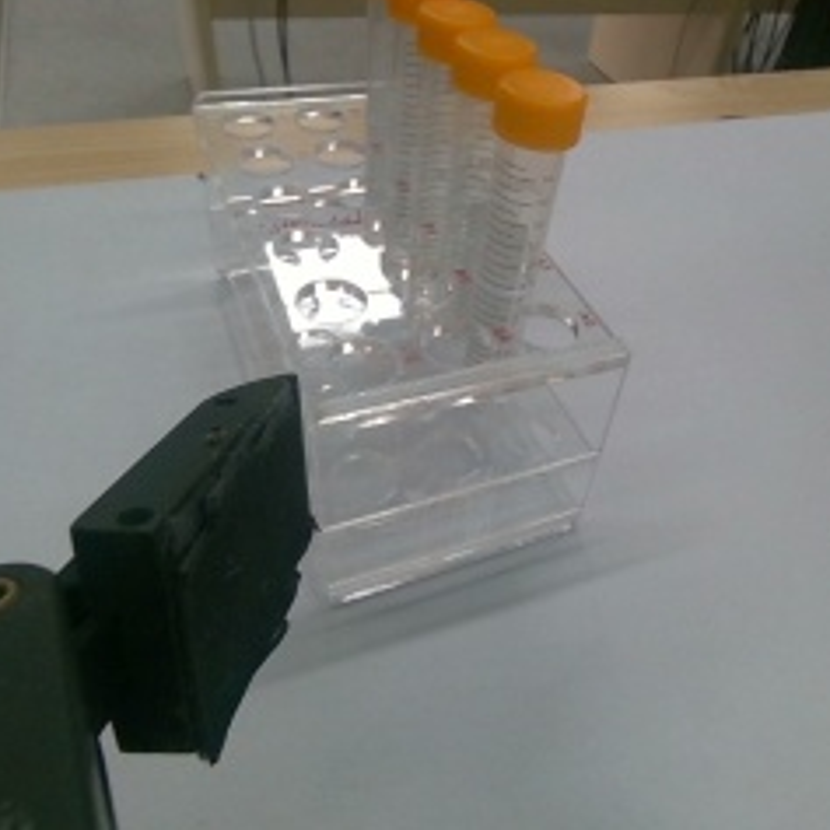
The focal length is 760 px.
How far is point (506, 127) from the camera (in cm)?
17.1
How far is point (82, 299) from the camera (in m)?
0.28
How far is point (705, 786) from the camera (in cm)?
18.5
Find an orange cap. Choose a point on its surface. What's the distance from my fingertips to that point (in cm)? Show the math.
Where the fingertips would meet: at (572, 452), depth ≈ 11.2 cm
Orange cap: at (537, 96), depth ≈ 16.8 cm
Forward = object depth - fingertip depth = 16.8 - 11.2 = 5.6 cm
Right of the fingertips ≈ -0.2 cm
Down from the fingertips ≈ -7.6 cm
Distance = √(forward² + right² + down²) = √(5.6² + (-0.2)² + (-7.6)²) = 9.4 cm
